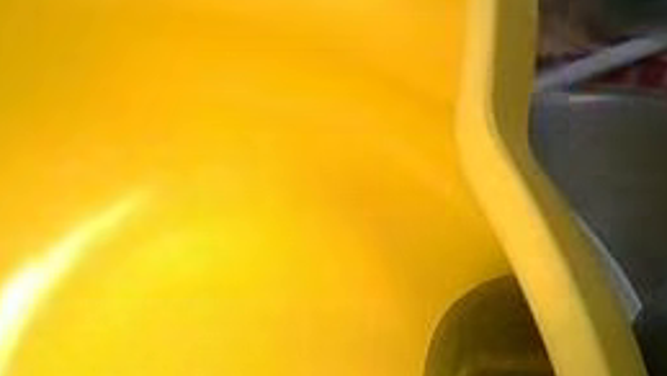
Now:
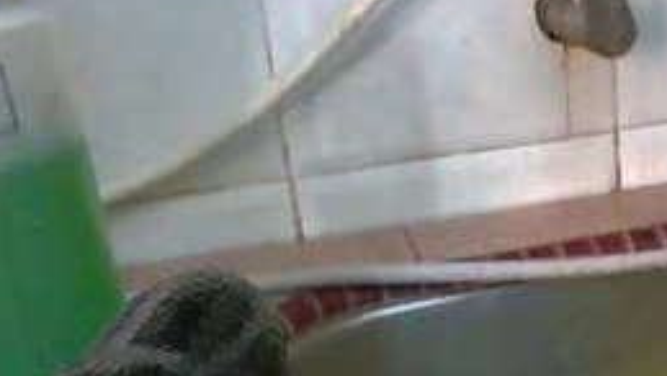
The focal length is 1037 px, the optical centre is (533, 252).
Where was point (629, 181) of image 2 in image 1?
hidden
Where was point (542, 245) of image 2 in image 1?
hidden
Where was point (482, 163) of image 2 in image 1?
hidden
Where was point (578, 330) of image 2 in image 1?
hidden
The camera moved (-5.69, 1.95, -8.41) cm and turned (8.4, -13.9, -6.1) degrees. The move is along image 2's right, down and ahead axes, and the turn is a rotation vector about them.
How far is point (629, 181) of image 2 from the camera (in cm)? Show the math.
Same point in image 1: hidden, so can't triangulate
Depth by eye ≈ 62.6 cm
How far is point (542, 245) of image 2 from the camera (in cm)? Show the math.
Same point in image 1: hidden, so can't triangulate
Depth by eye ≈ 55.7 cm
